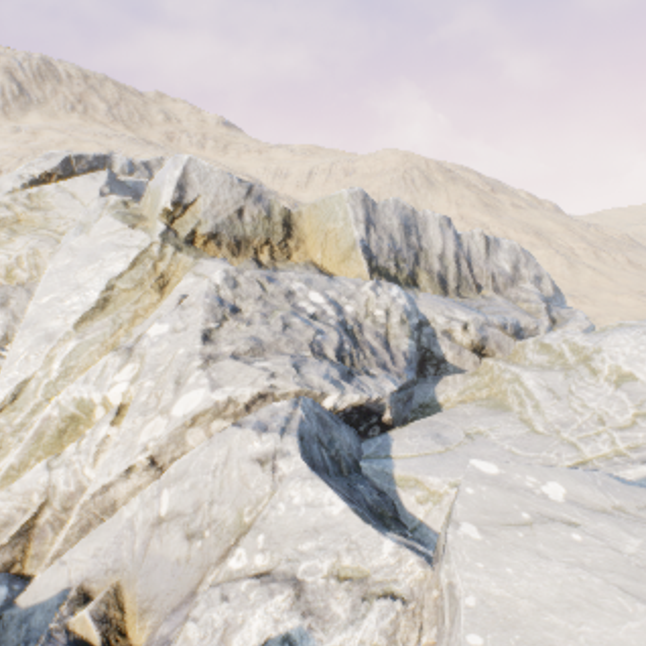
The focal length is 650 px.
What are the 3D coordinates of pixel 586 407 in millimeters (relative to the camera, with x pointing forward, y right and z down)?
(12487, 5229, 1666)

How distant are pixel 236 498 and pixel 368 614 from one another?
11.0ft

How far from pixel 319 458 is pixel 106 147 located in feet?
244

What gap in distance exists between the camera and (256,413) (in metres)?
11.5

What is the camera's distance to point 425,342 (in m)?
20.0

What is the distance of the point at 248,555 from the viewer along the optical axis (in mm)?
8717

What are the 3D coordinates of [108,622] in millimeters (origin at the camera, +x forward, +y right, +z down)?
(9909, -3124, 4432)

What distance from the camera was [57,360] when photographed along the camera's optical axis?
70.1 feet

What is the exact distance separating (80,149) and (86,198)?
47.7m

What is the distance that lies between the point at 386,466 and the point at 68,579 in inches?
229

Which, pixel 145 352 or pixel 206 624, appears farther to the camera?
pixel 145 352

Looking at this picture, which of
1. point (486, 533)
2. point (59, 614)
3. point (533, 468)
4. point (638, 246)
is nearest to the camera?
point (486, 533)

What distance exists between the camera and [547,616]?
573 cm

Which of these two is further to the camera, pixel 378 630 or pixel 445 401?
pixel 445 401

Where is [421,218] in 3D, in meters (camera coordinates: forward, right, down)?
(26.73, 4.18, -4.34)

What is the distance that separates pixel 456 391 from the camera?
59.3ft

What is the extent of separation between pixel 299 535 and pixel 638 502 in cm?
423

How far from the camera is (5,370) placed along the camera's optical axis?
863 inches

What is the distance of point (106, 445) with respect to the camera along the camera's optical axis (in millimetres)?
13311

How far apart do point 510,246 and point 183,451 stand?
23.0 meters

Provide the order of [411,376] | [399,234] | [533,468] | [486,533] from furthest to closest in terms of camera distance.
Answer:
1. [399,234]
2. [411,376]
3. [533,468]
4. [486,533]

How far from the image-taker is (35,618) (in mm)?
11394

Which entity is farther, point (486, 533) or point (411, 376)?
point (411, 376)
